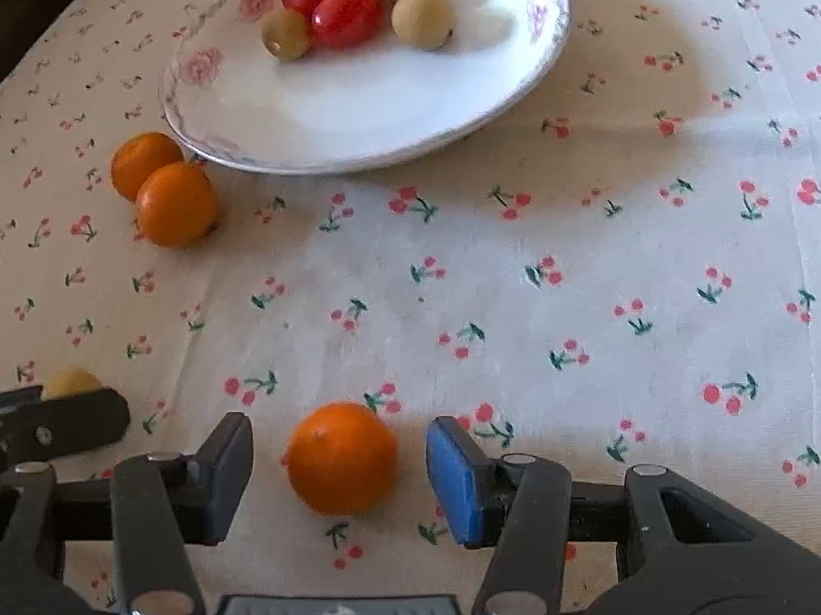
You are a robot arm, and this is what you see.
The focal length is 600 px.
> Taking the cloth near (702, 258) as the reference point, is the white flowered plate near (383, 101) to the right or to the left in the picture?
Left
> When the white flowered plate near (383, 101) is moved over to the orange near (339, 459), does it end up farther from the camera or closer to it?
Closer
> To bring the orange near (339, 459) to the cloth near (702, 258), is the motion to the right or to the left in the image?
Right
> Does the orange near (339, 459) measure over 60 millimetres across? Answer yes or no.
No
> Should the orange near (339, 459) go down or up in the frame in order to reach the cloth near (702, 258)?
Up
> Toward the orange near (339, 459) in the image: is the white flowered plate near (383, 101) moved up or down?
Down
